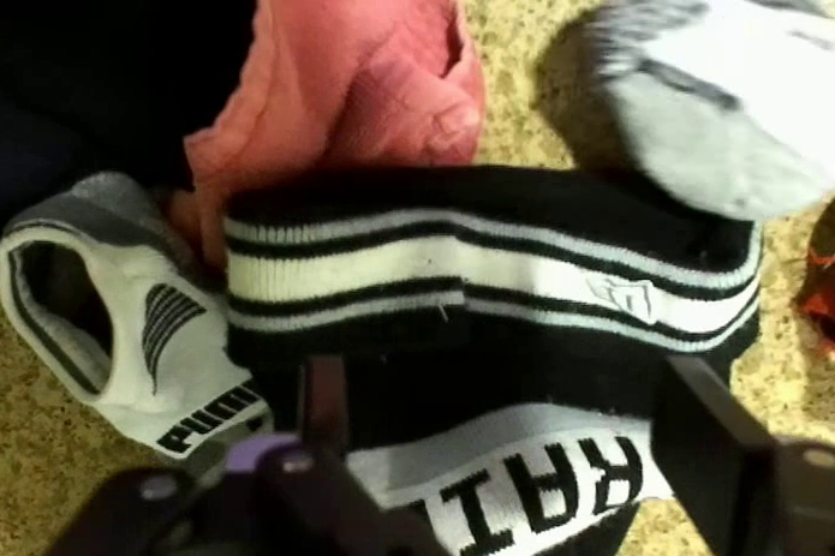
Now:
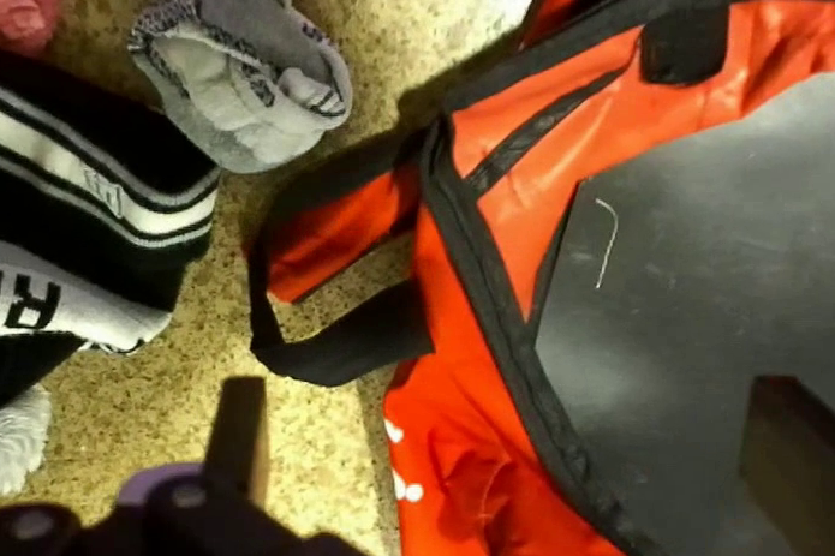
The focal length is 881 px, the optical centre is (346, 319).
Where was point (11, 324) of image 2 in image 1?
[598, 509]
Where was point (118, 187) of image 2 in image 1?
[645, 285]
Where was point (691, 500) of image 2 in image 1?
out of view
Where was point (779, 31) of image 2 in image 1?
out of view
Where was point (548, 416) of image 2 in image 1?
out of view
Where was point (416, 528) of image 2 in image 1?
out of view
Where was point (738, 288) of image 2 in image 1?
out of view
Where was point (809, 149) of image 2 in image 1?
out of view
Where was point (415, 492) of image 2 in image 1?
out of view
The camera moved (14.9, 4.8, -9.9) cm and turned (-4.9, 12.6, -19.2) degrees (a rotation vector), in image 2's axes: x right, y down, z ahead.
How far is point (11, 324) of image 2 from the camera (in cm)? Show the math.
Match in image 1: (598, 509)
Lens distortion: small
With the camera's turn undone = (598, 509) rotated by (4.9, -12.6, 19.2) degrees = (339, 465)
Parallax in x = 339 - 11 = 328 px
Pixels from centre = 339 - 346 = -7 px
Depth = (focal length · move right - pixels from centre · move ahead) / parallax = (881 · 14.9 - (-7) · (-9.9)) / 328 = (13126.9 - 69.3) / 328 = 13057.6 / 328 = 39.8 cm
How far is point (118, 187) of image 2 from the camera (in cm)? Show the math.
Match in image 1: (645, 285)
Lens distortion: small
With the camera's turn undone = (645, 285) rotated by (4.9, -12.6, 19.2) degrees = (452, 278)
Parallax in x = 452 - 118 = 334 px
Pixels from centre = 452 - 346 = 106 px
Depth = (focal length · move right - pixels from centre · move ahead) / parallax = (881 · 14.9 - 106 · (-9.9)) / 334 = (13126.9 - (-1049.4)) / 334 = 14176.3 / 334 = 42.4 cm
